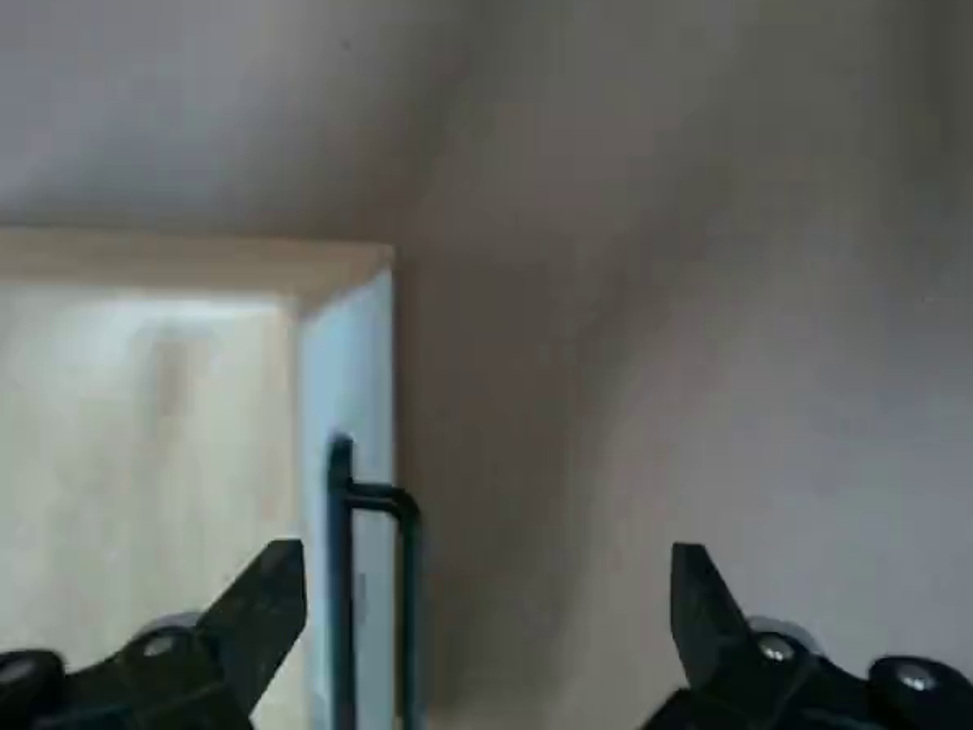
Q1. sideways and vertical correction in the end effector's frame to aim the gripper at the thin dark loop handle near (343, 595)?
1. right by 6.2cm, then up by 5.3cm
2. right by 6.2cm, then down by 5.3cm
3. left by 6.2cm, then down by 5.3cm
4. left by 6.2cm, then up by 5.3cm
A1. 3.

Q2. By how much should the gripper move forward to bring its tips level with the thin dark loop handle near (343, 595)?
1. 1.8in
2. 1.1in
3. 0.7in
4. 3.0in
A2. 4.

